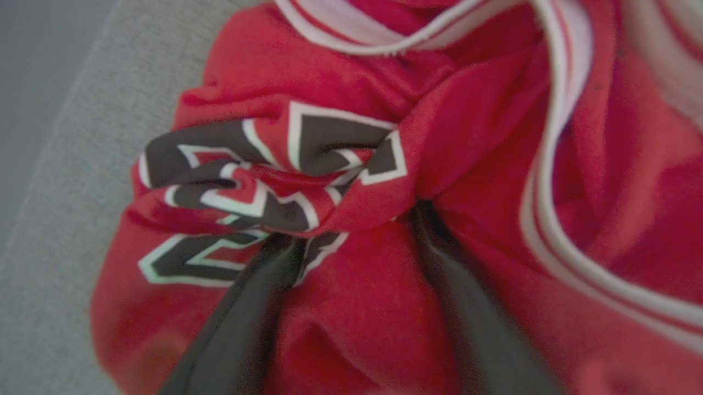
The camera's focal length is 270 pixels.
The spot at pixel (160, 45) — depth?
about 9.6 centimeters
